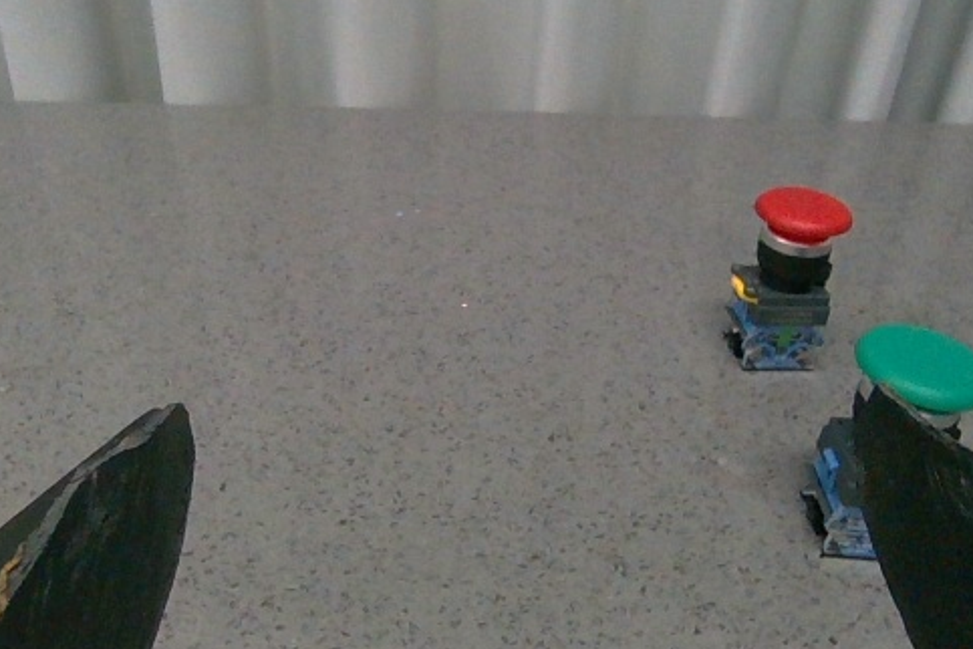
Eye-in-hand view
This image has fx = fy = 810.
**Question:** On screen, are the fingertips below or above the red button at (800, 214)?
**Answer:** Below.

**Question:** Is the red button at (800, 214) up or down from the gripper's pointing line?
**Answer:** down

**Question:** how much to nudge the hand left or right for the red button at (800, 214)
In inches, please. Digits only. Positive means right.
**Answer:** 5.5

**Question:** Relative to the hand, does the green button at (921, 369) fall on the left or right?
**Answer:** right

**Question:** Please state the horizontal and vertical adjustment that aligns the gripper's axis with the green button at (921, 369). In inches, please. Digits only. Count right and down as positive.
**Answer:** (5.4, 3.2)

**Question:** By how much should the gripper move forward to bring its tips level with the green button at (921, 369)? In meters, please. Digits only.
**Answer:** 0.114

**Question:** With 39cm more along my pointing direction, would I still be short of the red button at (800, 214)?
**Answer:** No.

